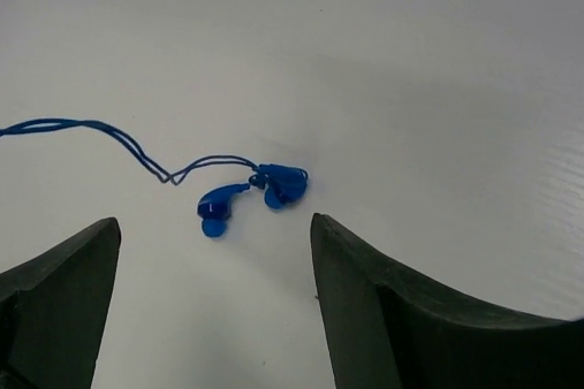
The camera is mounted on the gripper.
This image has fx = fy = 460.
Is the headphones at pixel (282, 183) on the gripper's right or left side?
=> right
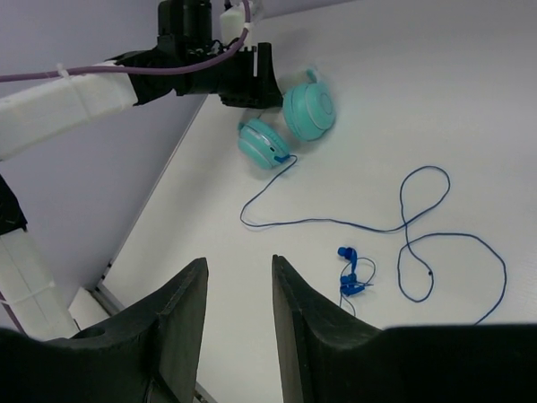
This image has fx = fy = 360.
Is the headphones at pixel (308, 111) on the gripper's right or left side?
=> right
